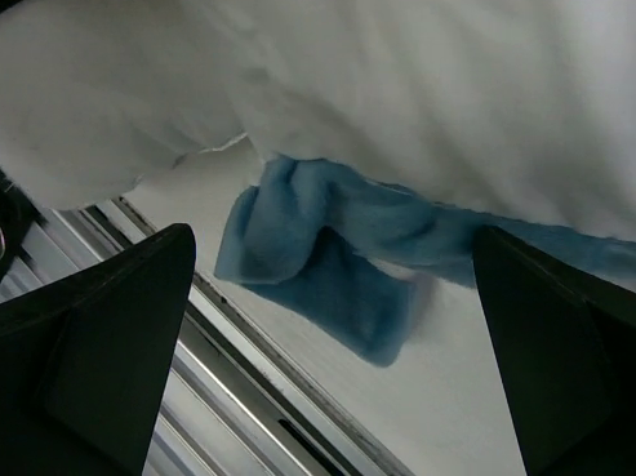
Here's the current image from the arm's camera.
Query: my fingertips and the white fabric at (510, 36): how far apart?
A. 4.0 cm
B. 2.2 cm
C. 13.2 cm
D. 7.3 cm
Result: D. 7.3 cm
